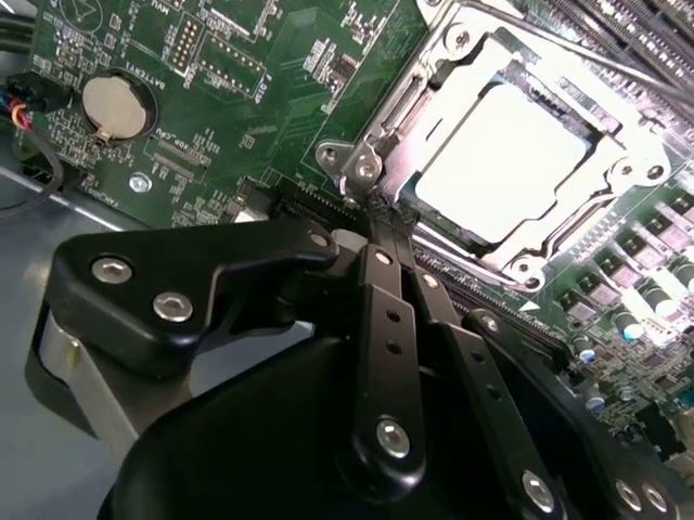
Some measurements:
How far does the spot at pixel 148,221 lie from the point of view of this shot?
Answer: 6 in
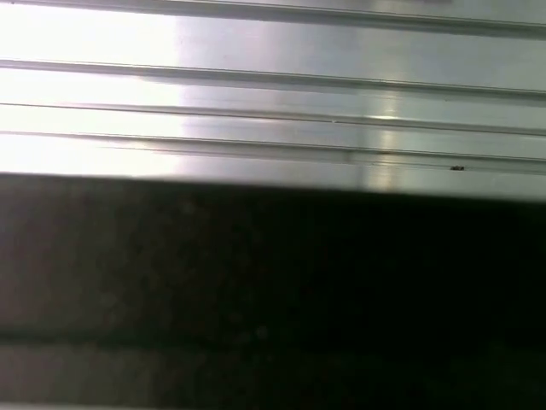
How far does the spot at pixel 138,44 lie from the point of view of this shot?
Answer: 8 in
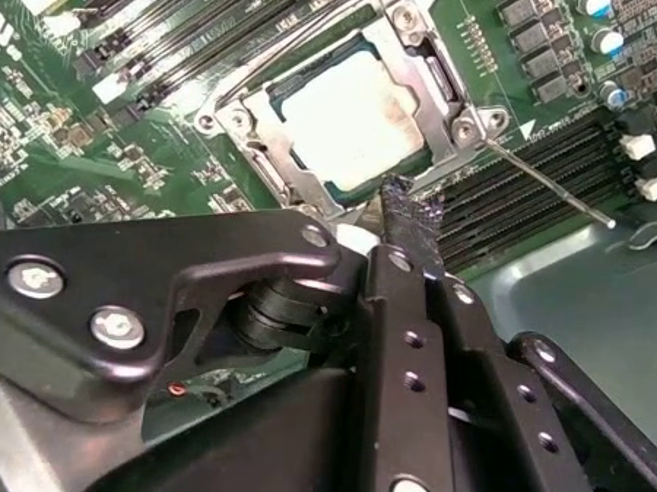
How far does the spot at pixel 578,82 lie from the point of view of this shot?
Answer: 8 in
